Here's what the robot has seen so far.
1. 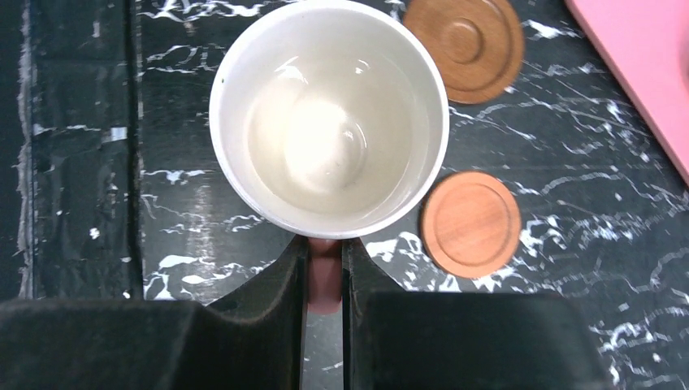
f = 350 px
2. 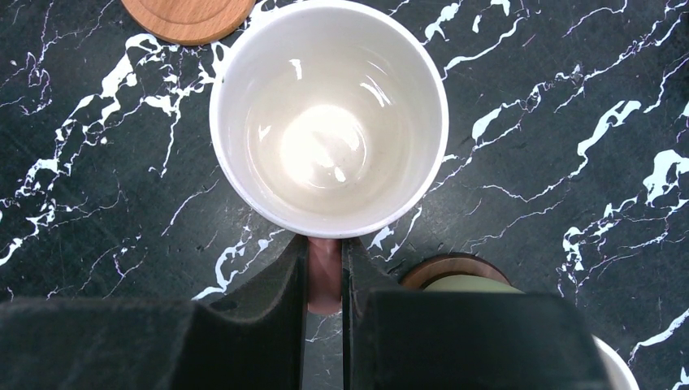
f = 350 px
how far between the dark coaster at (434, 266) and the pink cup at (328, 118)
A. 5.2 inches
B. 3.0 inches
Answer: A
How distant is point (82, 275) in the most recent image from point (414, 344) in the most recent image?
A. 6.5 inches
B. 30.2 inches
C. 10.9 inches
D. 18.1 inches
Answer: C
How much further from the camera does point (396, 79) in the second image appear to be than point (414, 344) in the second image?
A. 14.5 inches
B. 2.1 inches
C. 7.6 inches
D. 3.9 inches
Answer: D
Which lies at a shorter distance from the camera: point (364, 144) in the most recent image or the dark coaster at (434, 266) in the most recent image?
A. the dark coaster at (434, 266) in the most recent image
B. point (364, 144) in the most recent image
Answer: B
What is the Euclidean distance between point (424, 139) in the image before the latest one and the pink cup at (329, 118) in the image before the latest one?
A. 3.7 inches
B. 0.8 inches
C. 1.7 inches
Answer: C
